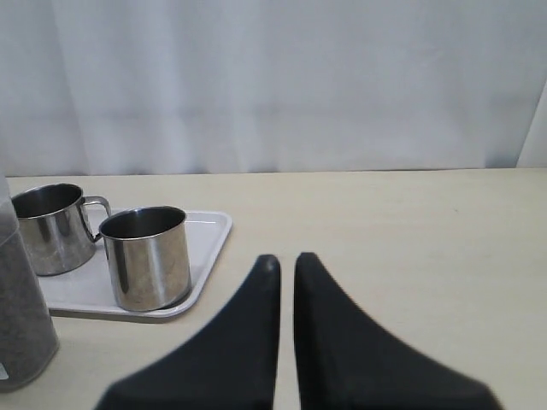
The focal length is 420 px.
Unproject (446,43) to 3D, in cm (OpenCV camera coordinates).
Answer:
(24.9, -20.7, 60.9)

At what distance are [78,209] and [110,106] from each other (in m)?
0.258

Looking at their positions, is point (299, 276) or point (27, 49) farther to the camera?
point (27, 49)

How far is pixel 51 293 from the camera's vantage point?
46.2 cm

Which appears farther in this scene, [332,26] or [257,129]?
[257,129]

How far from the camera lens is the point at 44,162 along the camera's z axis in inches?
29.59

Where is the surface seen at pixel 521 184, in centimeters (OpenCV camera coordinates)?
(37.7, -0.6, 64.5)

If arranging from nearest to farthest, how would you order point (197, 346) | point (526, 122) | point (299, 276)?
point (197, 346), point (299, 276), point (526, 122)

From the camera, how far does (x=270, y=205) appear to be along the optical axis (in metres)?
0.619

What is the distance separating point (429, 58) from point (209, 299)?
0.461 metres

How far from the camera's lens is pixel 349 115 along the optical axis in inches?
26.41

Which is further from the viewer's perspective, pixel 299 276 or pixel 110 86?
pixel 110 86

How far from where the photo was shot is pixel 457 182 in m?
0.660

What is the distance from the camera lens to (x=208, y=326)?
78 mm

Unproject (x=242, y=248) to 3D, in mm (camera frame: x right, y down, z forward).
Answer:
(-38, 74, 522)

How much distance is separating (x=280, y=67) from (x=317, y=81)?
6.0 cm

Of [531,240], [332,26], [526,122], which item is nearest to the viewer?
[531,240]

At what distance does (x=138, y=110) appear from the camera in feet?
2.263

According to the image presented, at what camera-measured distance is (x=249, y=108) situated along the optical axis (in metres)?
0.675

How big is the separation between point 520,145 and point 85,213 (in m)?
0.650

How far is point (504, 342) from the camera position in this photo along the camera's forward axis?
0.371m

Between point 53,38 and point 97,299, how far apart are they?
1.378ft
